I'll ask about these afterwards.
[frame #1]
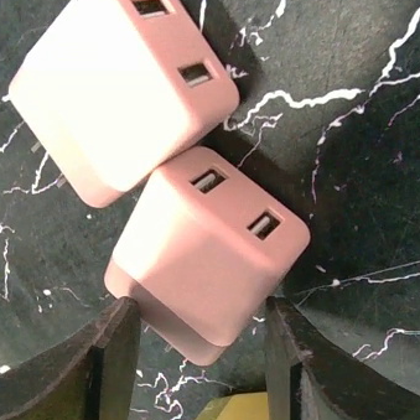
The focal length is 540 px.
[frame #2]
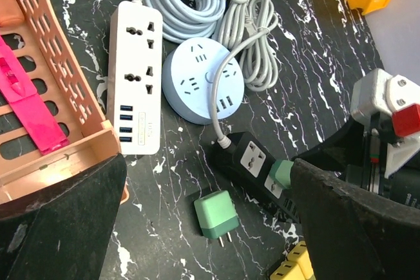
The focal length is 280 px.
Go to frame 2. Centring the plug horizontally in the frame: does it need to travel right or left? left
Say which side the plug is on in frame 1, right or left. left
